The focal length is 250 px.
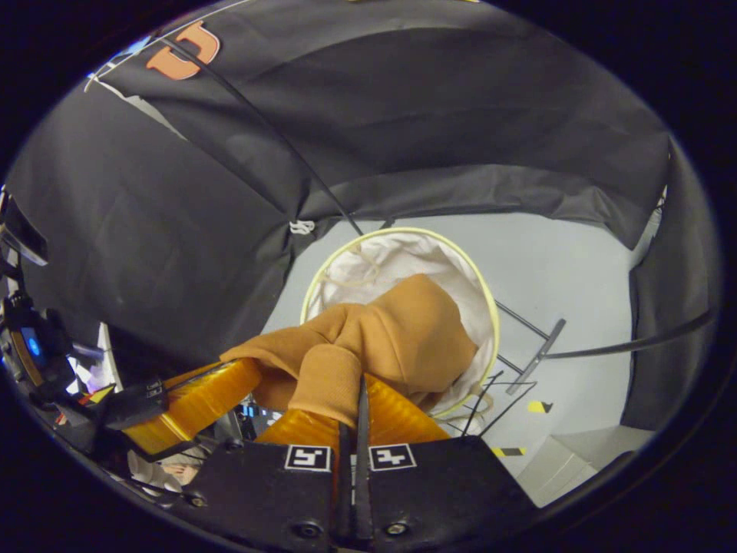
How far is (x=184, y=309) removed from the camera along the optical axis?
89.7 cm

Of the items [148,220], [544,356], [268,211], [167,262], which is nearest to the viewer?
[544,356]

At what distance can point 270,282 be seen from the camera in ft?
3.36

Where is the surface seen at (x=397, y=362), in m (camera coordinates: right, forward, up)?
(0.020, 0.157, -0.066)

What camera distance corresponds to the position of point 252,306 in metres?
1.06

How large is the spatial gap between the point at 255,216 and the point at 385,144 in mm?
594

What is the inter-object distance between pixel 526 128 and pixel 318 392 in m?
0.85

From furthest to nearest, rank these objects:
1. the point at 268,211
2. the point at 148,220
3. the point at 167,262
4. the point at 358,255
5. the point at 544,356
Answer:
the point at 268,211, the point at 167,262, the point at 148,220, the point at 544,356, the point at 358,255

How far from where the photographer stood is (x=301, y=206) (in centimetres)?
97.7

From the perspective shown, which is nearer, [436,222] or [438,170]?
[438,170]

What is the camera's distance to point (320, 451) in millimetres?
63

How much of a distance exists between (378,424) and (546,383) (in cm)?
59.9

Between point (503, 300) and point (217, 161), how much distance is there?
3.666 ft

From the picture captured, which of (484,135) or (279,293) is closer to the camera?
(484,135)

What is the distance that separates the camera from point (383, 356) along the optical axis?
15.9 centimetres

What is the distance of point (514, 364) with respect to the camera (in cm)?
52.2

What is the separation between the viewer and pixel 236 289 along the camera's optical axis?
1.00 m

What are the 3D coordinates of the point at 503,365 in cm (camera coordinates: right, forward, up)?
(35.2, 52.8, -25.3)

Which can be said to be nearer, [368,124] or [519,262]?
[368,124]

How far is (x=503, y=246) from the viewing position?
29.24 inches

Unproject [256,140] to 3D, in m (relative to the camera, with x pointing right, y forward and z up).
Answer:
(-0.370, 0.653, 0.532)

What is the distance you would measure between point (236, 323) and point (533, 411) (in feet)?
4.18

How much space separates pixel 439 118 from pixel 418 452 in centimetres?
78.8
